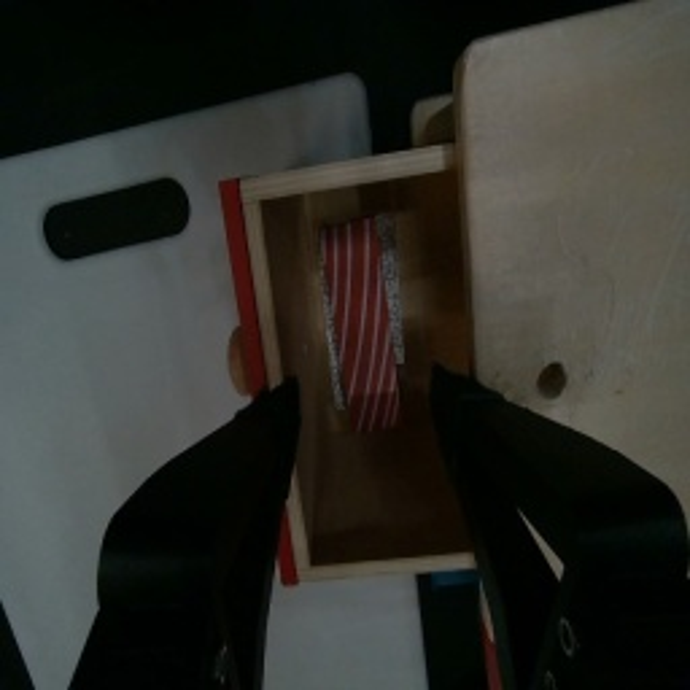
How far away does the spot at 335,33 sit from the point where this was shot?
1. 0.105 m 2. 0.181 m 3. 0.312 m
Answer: 2
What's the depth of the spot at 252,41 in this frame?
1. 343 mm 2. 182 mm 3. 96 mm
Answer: 2
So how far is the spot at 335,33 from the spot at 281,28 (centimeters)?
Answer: 2.3 cm
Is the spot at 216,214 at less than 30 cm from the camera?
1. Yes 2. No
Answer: 1
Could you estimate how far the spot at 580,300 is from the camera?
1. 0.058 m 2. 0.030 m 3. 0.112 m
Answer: 3
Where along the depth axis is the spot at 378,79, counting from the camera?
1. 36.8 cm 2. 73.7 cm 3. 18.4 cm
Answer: 3
